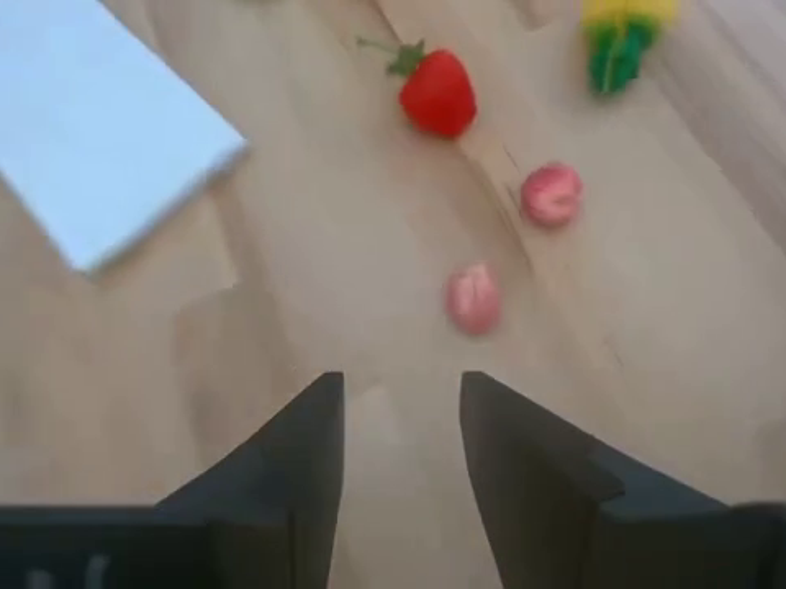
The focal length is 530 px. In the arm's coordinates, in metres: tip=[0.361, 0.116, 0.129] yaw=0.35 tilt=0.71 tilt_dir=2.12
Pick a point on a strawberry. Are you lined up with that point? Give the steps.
Strawberry: pixel (438, 98)
Spot straight below the gripper: (433, 441)
Error right in the picture ~ 0.010 m
Error up in the picture ~ 0.169 m
Picture right, in the arm's axes = (cos(yaw), sin(yaw)) = (cos(0.35), sin(0.35)) = (0.939, 0.343)
Picture up, in the arm's axes = (-sin(yaw), cos(yaw)) = (-0.343, 0.939)
Move = error right * picture right + error up * picture up = 0.010 * (0.939, 0.343) + 0.169 * (-0.343, 0.939) = (-0.049, 0.162) m
Target = tip + move = (0.361, 0.116) + (-0.049, 0.162) = (0.312, 0.278) m
Distance to move = sqrt((-0.049)**2 + 0.162**2) = 0.169 m
Lined up (within 0.02 m)? 0.169 >= 0.02, so no
